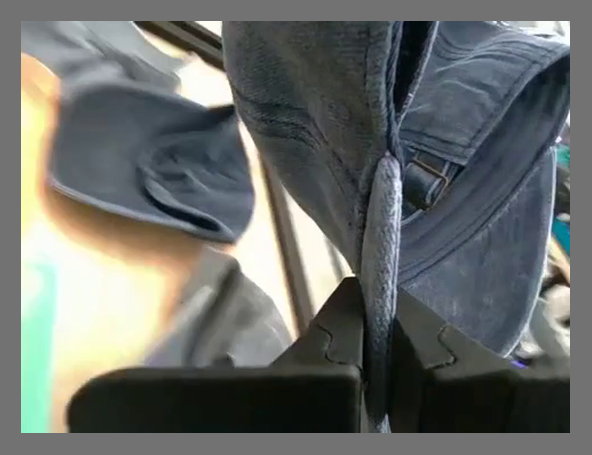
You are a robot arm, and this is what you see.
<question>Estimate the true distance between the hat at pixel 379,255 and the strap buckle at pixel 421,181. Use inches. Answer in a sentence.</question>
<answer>The segment joining the hat at pixel 379,255 and the strap buckle at pixel 421,181 has a length of 2.5 inches.</answer>
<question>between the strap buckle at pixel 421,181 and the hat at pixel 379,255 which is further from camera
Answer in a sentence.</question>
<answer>Depth comparison of the strap buckle at pixel 421,181 and the hat at pixel 379,255: the farther is the strap buckle.</answer>
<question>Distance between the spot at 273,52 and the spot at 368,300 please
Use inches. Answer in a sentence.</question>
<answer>The Euclidean distance from the spot at 273,52 to the spot at 368,300 measures 2.8 inches.</answer>
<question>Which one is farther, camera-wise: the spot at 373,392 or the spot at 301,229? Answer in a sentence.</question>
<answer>Comparing the spot at 373,392 with the spot at 301,229, the object at greater depth is the spot at 301,229.</answer>
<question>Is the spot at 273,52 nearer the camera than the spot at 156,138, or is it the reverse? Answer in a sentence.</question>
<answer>Between the spot at 273,52 and the spot at 156,138, the lens is nearest to the spot at 273,52.</answer>
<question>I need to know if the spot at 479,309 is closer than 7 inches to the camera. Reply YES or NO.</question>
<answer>YES</answer>
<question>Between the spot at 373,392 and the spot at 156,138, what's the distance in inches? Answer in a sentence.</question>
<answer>Taking depth into account, the spot at 373,392 and the spot at 156,138 are 15.9 inches apart.</answer>
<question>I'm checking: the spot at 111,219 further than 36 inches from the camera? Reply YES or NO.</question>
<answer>NO</answer>
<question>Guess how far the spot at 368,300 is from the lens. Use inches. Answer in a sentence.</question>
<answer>In camera coordinates, the spot at 368,300 has a depth of 3.2 inches.</answer>
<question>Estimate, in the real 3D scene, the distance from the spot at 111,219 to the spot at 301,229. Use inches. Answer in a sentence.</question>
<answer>The distance from the spot at 111,219 to the spot at 301,229 is 9.4 inches.</answer>
